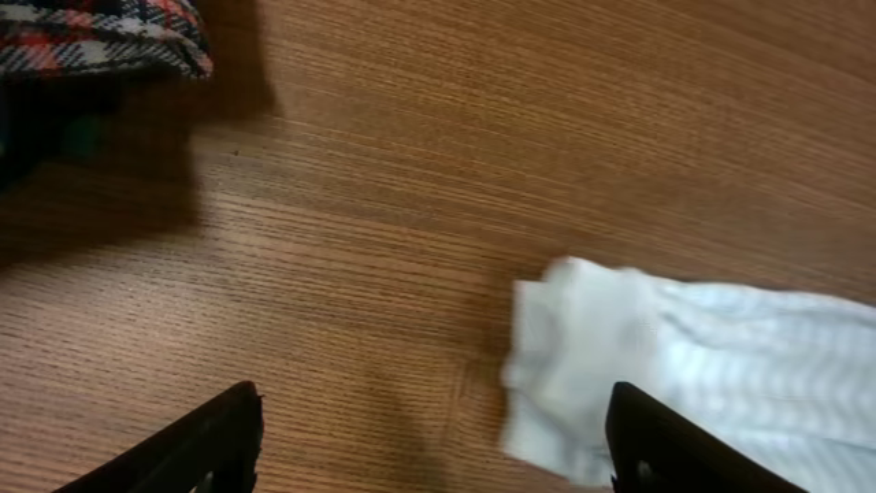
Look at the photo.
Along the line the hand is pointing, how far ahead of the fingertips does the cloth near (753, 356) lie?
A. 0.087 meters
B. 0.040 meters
A
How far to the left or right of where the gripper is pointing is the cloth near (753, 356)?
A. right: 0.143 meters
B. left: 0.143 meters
A
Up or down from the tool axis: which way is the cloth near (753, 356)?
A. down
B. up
A
